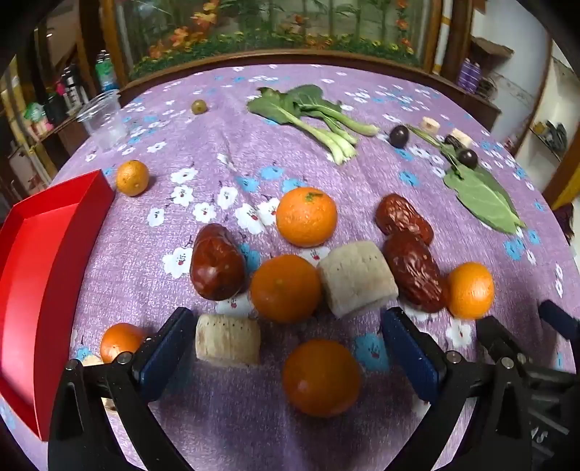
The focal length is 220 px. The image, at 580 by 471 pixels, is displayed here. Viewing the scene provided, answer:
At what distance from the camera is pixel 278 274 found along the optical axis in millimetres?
99

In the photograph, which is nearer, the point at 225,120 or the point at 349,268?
the point at 349,268

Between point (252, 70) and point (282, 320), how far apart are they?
0.547 meters

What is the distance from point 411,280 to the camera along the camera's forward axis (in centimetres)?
10.1

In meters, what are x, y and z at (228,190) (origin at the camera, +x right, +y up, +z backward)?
(-0.043, 0.038, -0.150)

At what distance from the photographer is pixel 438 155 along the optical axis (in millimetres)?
214

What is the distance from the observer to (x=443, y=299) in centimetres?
9.5

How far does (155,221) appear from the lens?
152mm

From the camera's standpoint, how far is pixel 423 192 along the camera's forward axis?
0.170 m

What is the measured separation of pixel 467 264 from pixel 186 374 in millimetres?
168

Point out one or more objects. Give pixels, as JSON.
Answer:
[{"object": "shiny red tray", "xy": [43, 261]}]

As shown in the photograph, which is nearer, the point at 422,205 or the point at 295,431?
the point at 295,431

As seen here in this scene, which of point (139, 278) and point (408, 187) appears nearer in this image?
point (139, 278)

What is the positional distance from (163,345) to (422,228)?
0.500 ft

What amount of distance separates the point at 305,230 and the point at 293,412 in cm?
9.6

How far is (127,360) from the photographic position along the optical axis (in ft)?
0.192

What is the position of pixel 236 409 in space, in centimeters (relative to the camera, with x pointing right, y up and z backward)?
(-2.6, -8.1, -8.4)

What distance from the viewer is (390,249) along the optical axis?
11.1 cm
